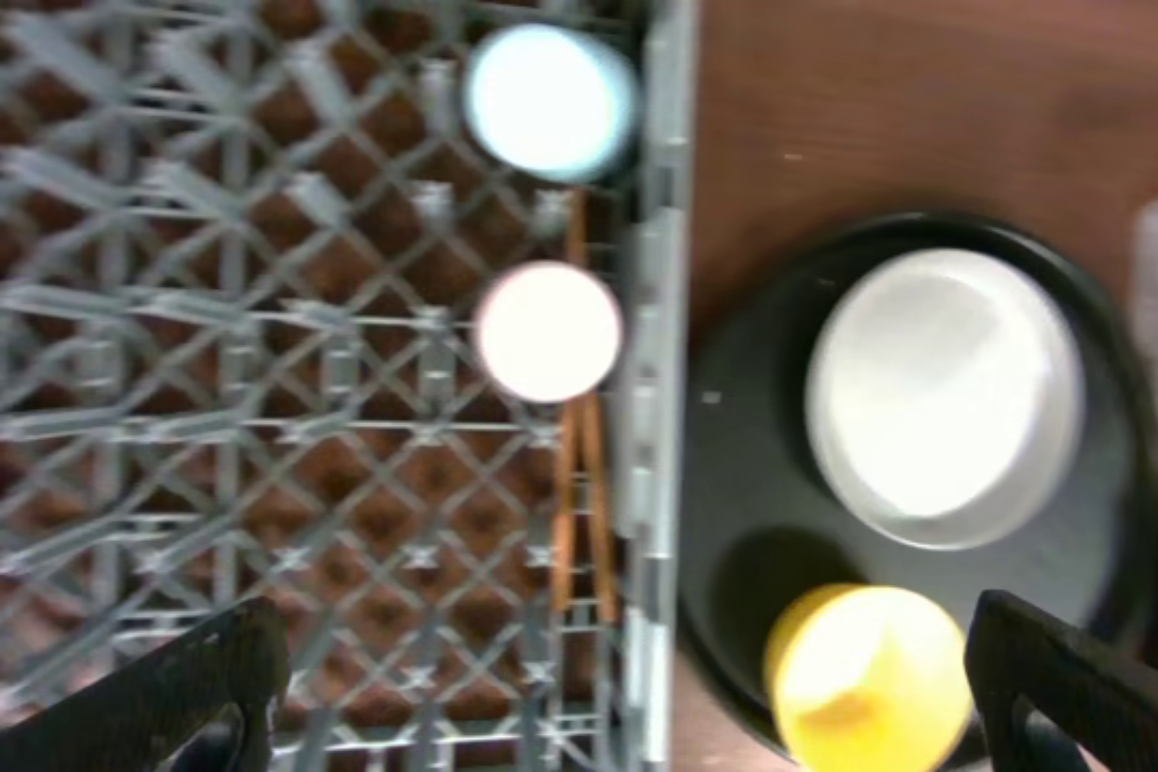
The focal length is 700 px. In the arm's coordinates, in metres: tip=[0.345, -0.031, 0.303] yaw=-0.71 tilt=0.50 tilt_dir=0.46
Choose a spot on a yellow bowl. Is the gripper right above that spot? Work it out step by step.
Yellow bowl: at (867, 683)
Spot straight below the gripper: (516, 448)
Error right in the picture: about 0.214 m
Error up in the picture: about -0.146 m
Picture right, in the arm's axes = (cos(yaw), sin(yaw)) = (cos(-0.71), sin(-0.71)) = (0.758, -0.652)
Picture up, in the arm's axes = (-sin(yaw), cos(yaw)) = (0.652, 0.758)
Move = error right * picture right + error up * picture up = 0.214 * (0.758, -0.652) + (-0.146) * (0.652, 0.758) = (0.067, -0.250) m
Target = tip + move = (0.345, -0.031) + (0.067, -0.250) = (0.412, -0.281) m
Length of the move = sqrt(0.067^2 + (-0.250)^2) = 0.259 m
Lined up (within 0.02 m)? 0.259 >= 0.02, so no
